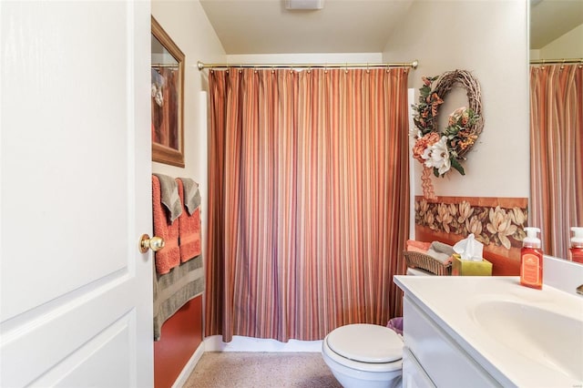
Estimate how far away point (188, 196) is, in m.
1.38
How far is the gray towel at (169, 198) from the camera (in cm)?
115.2
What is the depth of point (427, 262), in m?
1.23
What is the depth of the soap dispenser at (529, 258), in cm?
79.3
